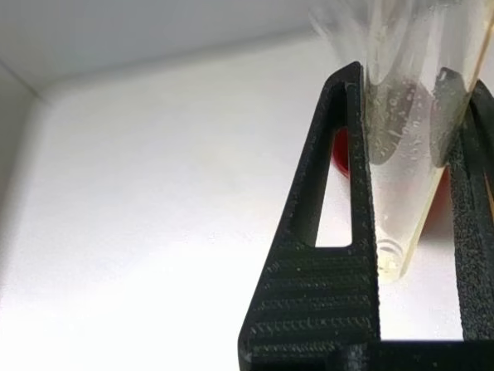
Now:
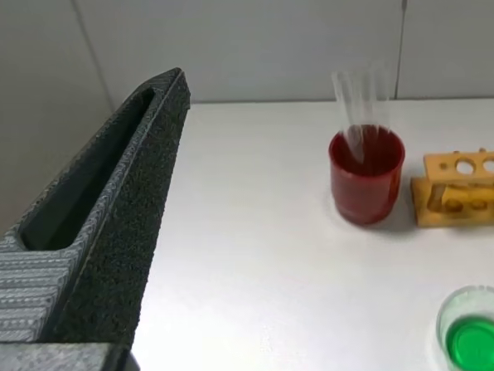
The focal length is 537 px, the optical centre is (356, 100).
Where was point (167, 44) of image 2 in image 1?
[71, 7]
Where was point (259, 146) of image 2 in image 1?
[241, 126]
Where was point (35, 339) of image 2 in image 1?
on the gripper
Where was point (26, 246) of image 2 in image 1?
on the gripper
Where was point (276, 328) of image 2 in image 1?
out of view
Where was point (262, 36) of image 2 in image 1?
out of view
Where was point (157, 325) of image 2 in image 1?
out of view
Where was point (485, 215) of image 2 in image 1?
out of view
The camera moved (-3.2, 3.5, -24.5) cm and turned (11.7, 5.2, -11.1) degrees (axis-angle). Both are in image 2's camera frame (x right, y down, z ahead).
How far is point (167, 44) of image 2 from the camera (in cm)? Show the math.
In image 1: (71, 7)
Lens distortion: small
Corrected for the turn = (71, 7) rotated by (-11.7, -5.2, 11.1) degrees = (27, 56)
Shift in x = 27 − 167 = -140 px
Pixels from centre = 27 − 356 = -329 px
Depth = (focal length × move right − pixels from centre × move ahead) / shift = (537 × (-3.2) − (-329) × (-24.5)) / (-140) = (-1718.4 − 8060.5) / (-140) = -9778.9 / (-140) = 69.8 cm
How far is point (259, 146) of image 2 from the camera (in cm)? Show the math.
In image 1: (241, 126)
Lens distortion: small
Corrected for the turn = (241, 126) rotated by (-11.7, -5.2, 11.1) degrees = (171, 211)
Shift in x = 171 − 259 = -88 px
Pixels from centre = 171 − 356 = -185 px
Depth = (focal length × move right − pixels from centre × move ahead) / shift = (537 × (-3.2) − (-185) × (-24.5)) / (-88) = (-1718.4 − 4532.5) / (-88) = -6250.9 / (-88) = 71.0 cm
